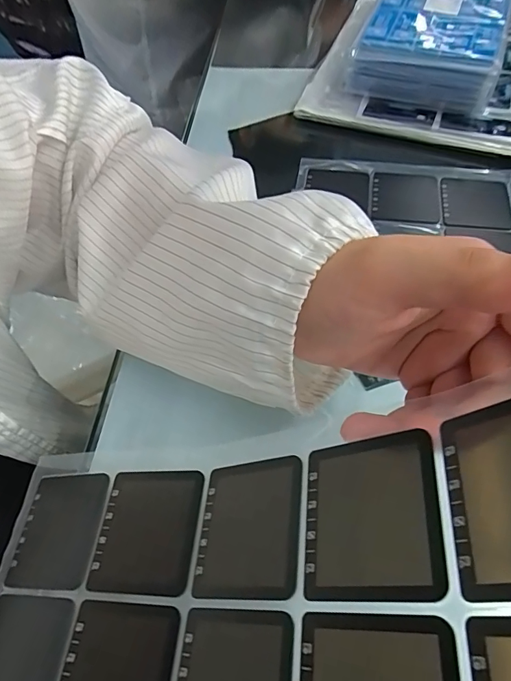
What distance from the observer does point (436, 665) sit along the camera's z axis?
4.38 inches

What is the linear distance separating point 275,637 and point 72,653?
0.303 feet

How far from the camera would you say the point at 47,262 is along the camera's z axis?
31.0 cm

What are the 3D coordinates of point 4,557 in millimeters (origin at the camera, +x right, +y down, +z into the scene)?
(-126, 110, 213)

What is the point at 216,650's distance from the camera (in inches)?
5.95

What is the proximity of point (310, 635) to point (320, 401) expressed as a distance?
11.8 cm

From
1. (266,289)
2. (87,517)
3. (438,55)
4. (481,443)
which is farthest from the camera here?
(438,55)

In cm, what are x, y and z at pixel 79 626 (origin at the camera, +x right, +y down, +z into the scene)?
(-7.5, 12.3, 17.7)

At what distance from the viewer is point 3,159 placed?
0.248m

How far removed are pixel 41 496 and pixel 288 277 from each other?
0.178m

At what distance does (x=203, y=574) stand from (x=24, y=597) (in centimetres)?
9.4

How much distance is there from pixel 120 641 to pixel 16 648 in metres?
0.056

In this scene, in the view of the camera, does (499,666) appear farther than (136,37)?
No

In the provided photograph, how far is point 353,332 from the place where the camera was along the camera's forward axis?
6.66 inches

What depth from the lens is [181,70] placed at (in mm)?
861

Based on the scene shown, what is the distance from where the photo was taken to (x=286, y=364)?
0.179 m

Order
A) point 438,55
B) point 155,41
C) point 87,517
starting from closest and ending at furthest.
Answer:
point 87,517, point 438,55, point 155,41

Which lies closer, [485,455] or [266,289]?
[485,455]

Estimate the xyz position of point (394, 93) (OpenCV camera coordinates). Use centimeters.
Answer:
(11.7, -20.3, 39.8)

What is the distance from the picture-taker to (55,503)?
0.747 feet

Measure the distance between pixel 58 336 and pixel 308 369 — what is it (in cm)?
65.1

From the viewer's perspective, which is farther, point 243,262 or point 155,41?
point 155,41

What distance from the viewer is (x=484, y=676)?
0.102m
